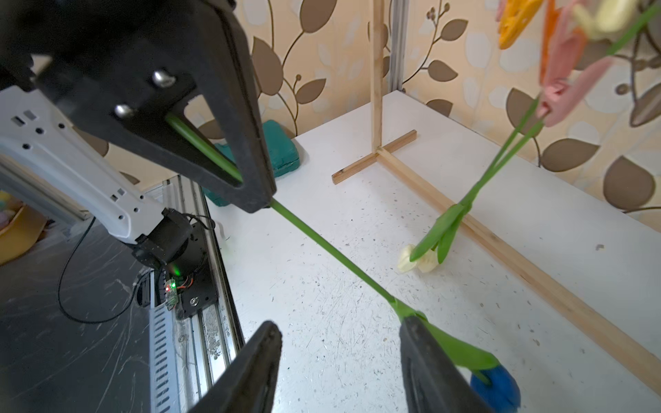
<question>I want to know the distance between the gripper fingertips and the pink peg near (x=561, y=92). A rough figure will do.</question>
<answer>22 cm</answer>
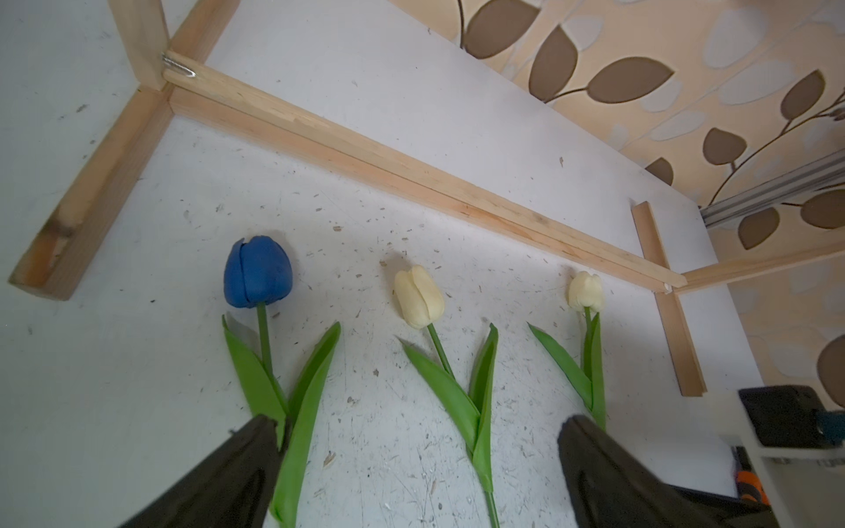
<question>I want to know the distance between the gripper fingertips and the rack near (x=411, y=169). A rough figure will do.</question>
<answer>19 cm</answer>
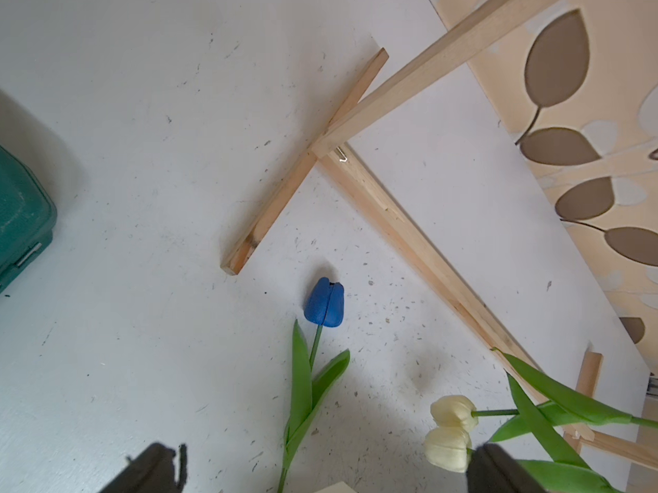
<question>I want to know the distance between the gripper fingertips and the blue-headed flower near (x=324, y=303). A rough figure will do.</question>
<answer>22 cm</answer>
